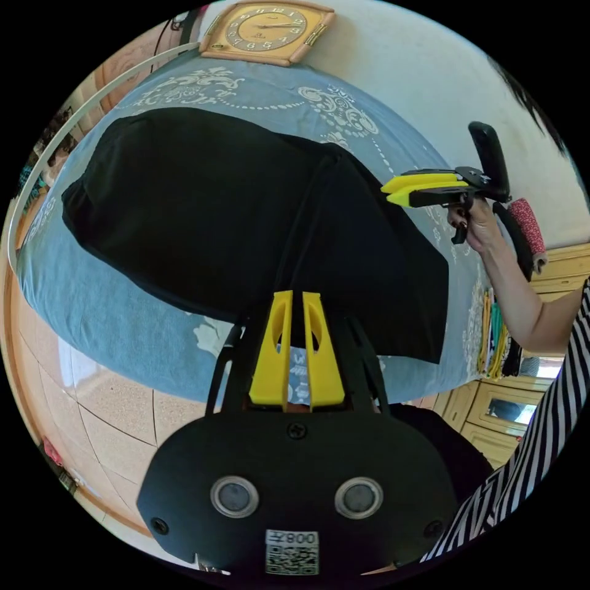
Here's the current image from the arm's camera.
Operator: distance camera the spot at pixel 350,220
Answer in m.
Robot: ~0.240 m
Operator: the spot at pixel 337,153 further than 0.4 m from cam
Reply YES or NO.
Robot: NO
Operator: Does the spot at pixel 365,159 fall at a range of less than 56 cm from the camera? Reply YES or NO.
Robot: YES
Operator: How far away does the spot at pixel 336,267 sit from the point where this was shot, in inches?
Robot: ~9.5 in
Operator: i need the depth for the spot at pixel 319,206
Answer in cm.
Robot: ~22.2 cm
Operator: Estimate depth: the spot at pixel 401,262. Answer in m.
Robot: ~0.282 m
